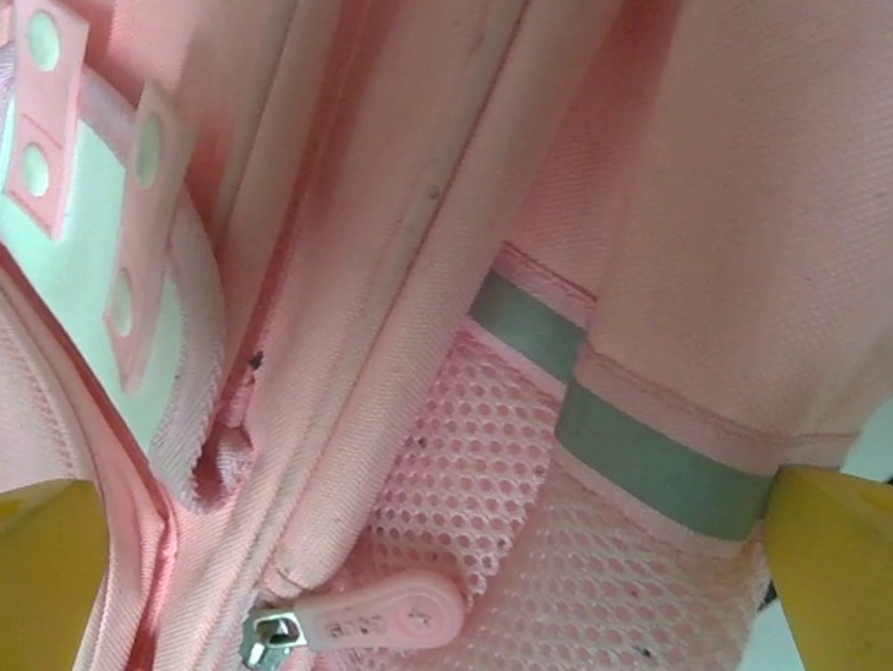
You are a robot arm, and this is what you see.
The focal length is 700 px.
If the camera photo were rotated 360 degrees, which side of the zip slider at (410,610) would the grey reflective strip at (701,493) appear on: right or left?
Right

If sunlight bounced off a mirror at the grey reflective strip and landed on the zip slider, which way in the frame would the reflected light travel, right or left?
Left

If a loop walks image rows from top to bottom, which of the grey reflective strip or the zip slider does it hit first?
The grey reflective strip

